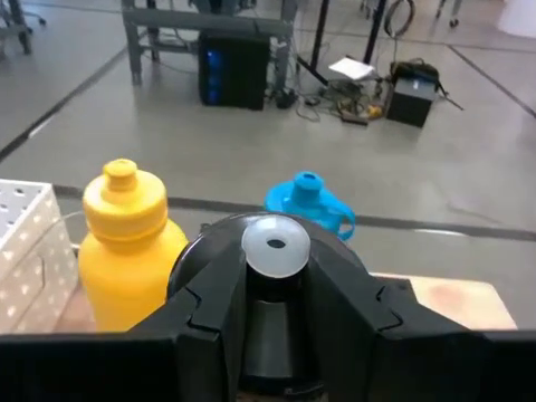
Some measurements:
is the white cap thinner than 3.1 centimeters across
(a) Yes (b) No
(a)

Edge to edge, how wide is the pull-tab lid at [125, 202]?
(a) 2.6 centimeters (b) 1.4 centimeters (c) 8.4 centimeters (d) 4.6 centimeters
(d)

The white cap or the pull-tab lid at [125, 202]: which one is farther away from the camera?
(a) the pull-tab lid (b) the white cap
(a)

